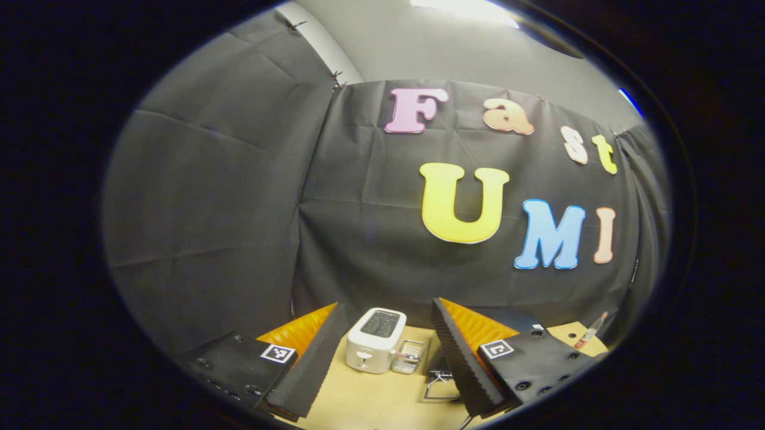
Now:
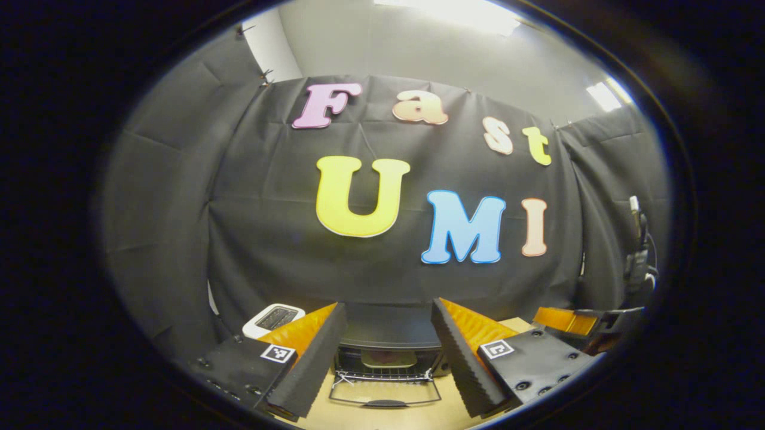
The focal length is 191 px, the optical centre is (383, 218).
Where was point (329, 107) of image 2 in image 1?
[420, 113]
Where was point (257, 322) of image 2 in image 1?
[360, 327]
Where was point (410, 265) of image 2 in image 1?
[503, 270]
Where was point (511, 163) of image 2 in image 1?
[587, 173]
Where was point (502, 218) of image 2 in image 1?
[582, 227]
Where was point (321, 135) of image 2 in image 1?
[418, 140]
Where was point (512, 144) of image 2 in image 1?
[586, 154]
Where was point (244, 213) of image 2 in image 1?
[340, 216]
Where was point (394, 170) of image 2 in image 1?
[495, 179]
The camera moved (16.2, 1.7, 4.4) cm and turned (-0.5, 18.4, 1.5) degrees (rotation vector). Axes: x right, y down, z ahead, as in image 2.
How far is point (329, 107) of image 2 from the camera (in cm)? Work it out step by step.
Same point in image 1: (420, 113)
Lens distortion: too large to triangulate
Estimated depth ~ 73.8 cm
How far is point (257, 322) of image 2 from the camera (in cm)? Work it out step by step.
Same point in image 1: (360, 327)
Lens distortion: too large to triangulate
Estimated depth ~ 37.0 cm
